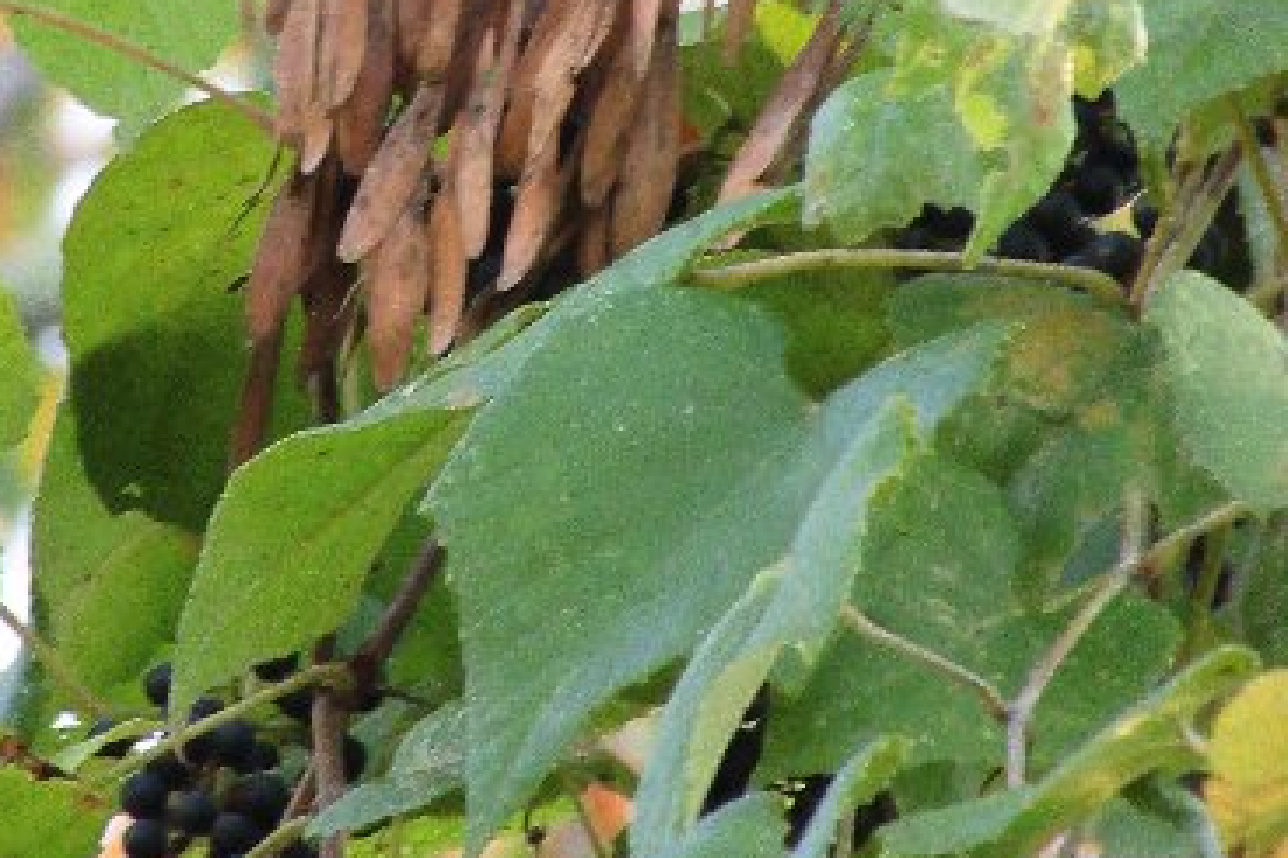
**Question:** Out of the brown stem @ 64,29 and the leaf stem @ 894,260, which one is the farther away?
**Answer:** the brown stem

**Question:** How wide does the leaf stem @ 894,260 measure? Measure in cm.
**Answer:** 0.3 centimetres

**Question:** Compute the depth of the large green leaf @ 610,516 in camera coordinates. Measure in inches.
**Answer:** 28.9 inches

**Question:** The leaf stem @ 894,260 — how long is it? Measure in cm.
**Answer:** 6.6 centimetres

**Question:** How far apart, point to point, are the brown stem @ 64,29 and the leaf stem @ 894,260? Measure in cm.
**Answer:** 26.8 centimetres

